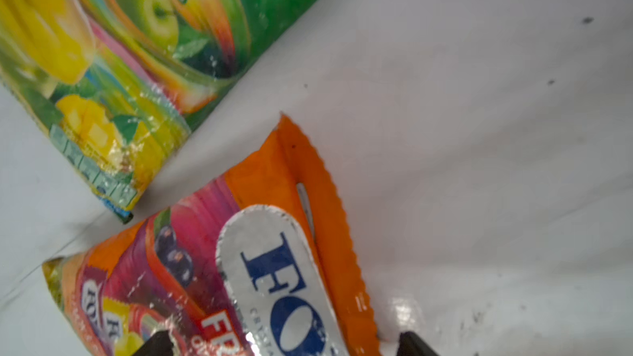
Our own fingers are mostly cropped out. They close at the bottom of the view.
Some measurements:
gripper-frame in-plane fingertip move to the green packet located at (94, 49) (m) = left 0.070, up 0.089
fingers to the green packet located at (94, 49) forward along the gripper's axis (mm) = 47
